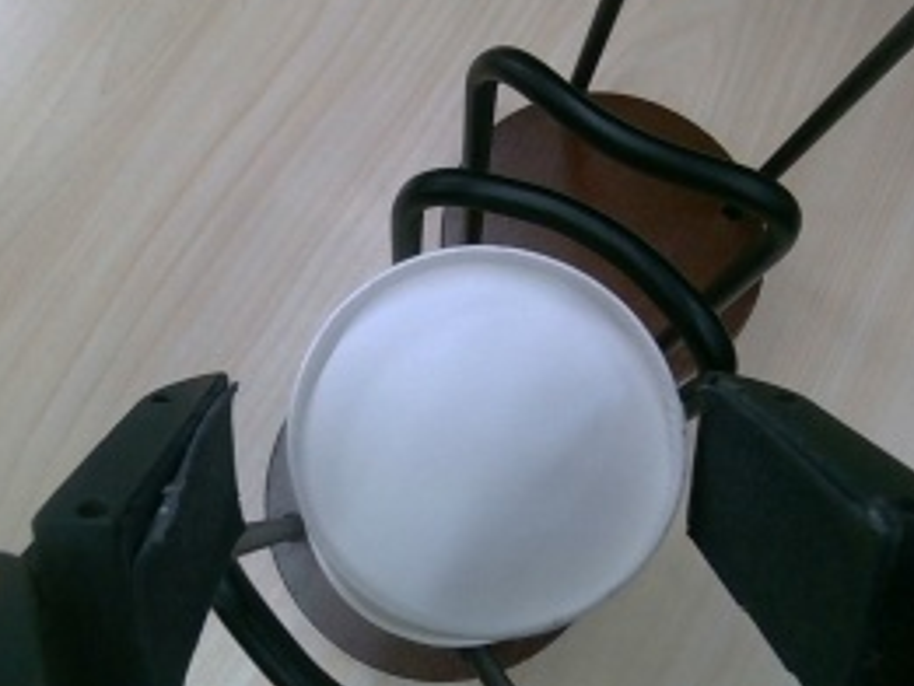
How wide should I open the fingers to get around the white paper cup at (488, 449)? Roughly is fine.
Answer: 0.05 m
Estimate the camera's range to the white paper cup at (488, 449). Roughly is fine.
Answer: 0.11 m
